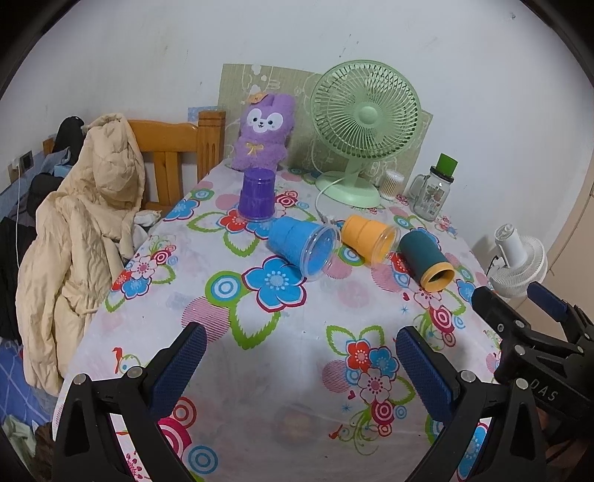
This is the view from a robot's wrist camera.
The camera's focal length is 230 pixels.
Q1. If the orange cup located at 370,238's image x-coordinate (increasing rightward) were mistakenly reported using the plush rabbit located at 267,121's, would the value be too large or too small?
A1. too small

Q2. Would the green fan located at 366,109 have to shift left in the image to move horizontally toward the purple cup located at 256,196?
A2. yes

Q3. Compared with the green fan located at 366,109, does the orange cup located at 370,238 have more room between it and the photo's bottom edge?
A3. no

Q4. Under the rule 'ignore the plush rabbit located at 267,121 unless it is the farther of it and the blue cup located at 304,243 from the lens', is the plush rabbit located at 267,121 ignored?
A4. no

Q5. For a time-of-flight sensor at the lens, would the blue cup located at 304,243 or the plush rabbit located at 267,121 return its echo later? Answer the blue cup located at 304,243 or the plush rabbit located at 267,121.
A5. the plush rabbit

